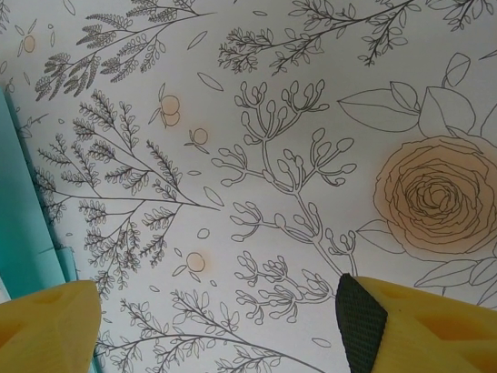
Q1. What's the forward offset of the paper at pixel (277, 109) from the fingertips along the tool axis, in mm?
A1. 61

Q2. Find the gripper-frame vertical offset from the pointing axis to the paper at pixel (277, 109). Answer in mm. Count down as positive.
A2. -31

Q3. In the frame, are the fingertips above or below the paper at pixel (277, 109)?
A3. below

